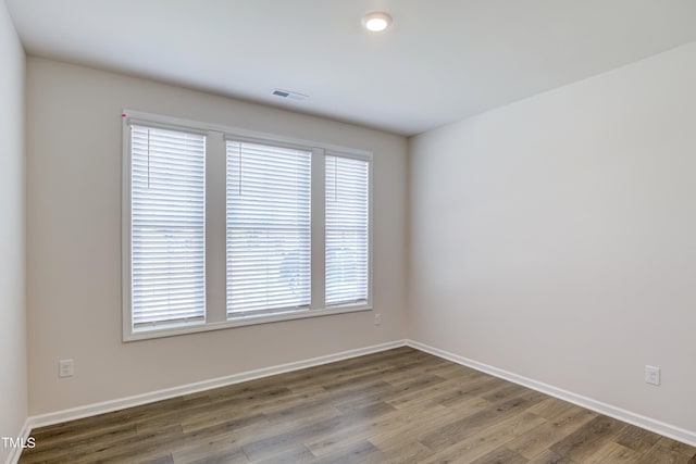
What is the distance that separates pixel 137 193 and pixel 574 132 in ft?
11.7

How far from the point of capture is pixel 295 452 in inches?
91.7

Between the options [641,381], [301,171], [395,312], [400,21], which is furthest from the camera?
[395,312]

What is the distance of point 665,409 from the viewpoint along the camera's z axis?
2.54 m

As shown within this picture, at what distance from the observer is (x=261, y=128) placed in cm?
357

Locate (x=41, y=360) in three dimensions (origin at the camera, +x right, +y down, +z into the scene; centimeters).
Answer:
(-216, 90, 263)

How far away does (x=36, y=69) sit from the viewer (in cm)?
263

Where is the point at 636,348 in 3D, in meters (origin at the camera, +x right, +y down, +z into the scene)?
(2.07, 0.83, 2.67)

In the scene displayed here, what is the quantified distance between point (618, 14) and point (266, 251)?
10.2ft

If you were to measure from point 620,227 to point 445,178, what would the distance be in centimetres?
179

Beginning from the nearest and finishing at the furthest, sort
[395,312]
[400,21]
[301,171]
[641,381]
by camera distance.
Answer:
1. [400,21]
2. [641,381]
3. [301,171]
4. [395,312]

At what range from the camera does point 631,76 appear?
2.70 m

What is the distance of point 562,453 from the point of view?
2.31m

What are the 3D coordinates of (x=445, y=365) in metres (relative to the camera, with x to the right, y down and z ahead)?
(1.02, 1.40, 3.91)

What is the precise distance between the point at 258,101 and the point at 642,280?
3.43m

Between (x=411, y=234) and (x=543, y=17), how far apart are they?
278 cm

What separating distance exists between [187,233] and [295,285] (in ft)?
3.80

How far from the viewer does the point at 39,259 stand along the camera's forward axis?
2619 mm

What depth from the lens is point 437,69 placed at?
2826mm

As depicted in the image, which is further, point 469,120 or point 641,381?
point 469,120

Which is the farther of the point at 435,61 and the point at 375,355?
the point at 375,355

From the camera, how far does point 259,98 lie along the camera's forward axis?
3418mm

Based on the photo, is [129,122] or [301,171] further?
[301,171]
